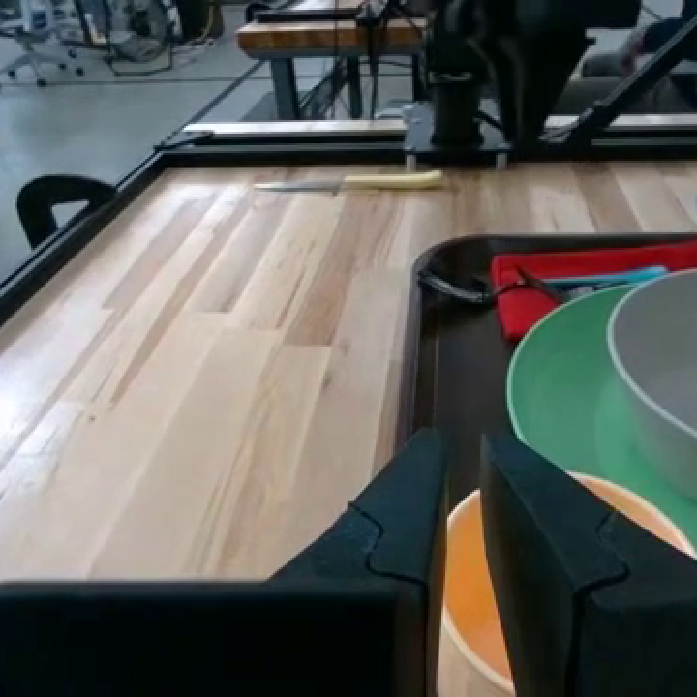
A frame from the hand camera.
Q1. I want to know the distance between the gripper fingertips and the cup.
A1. around 5.0 inches

